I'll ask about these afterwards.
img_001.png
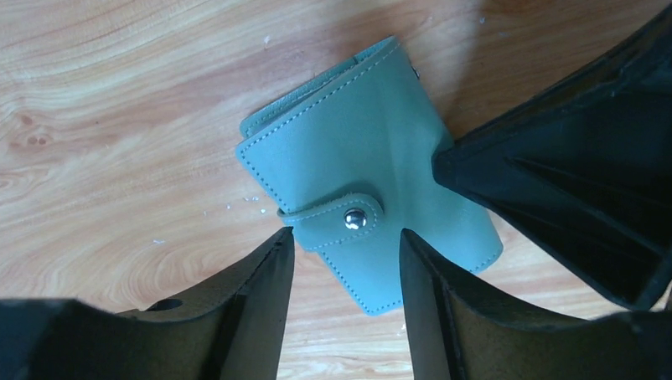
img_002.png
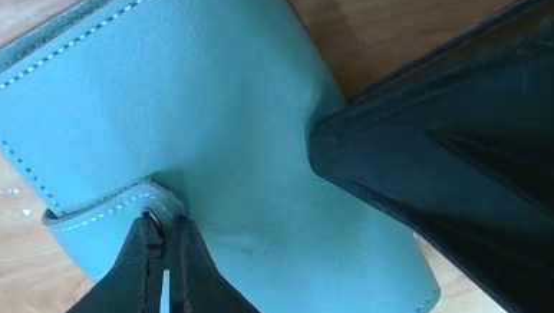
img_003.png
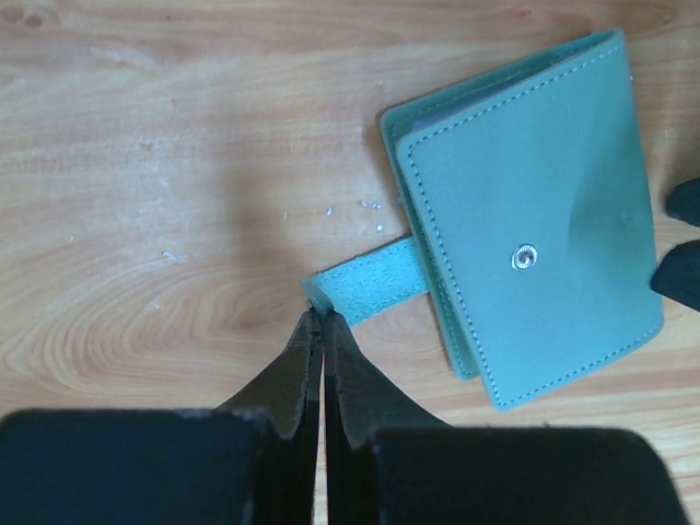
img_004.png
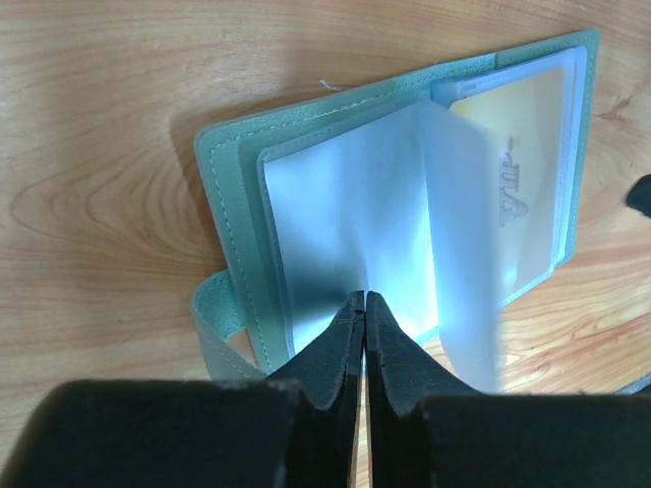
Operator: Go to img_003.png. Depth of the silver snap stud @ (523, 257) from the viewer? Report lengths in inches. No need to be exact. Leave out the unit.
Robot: 6
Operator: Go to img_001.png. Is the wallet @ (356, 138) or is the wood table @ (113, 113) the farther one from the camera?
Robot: wood table
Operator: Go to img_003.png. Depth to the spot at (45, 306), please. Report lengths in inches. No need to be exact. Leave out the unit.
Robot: 6
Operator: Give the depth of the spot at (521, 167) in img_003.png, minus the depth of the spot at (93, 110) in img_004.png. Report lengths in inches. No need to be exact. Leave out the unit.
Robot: 2
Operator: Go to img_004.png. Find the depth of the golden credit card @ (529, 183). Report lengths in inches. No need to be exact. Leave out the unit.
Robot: 6
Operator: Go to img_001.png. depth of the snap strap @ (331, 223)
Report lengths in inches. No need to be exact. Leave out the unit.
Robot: 6
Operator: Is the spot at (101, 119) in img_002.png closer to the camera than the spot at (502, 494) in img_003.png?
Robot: no
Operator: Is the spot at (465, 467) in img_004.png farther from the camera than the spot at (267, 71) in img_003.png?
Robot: no
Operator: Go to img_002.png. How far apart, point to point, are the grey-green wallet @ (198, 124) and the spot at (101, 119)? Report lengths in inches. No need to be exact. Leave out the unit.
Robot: 1
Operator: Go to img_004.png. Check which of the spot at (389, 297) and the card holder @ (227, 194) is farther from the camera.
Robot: spot at (389, 297)
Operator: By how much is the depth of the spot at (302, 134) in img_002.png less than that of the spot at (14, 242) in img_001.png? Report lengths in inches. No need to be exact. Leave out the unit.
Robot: 3
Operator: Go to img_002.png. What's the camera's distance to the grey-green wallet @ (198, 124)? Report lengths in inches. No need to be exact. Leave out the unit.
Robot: 6
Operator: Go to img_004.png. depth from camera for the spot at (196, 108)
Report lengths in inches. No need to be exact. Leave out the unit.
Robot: 4
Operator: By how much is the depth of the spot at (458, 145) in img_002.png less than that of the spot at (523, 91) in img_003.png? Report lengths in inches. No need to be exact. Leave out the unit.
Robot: 1
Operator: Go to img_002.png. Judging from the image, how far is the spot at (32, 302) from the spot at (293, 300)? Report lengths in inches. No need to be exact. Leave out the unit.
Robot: 3
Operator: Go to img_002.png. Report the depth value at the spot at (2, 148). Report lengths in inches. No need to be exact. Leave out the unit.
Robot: 6
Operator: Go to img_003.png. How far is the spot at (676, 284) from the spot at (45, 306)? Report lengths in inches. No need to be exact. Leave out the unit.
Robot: 7
